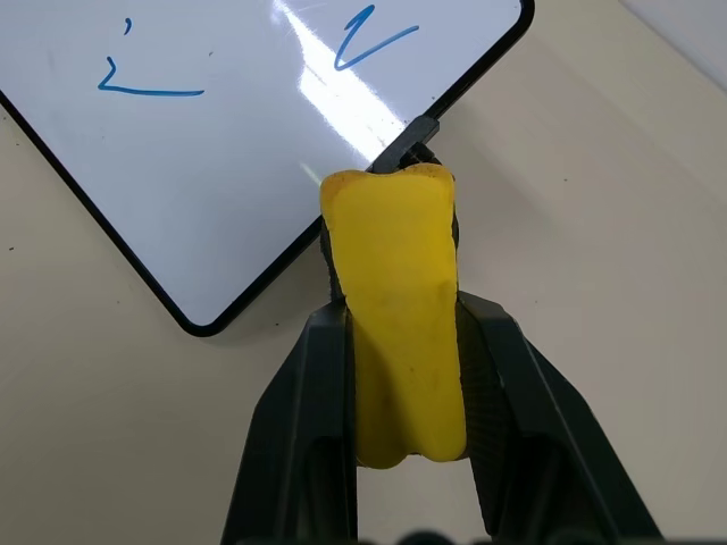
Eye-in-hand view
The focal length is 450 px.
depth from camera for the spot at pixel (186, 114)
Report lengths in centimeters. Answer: 20.9 cm
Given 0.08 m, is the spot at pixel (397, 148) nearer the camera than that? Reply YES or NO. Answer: NO
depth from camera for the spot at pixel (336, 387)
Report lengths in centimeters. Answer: 6.6 cm
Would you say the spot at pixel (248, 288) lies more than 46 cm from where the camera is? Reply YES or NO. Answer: NO
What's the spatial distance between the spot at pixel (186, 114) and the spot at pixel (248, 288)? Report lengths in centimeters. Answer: 8.8 cm
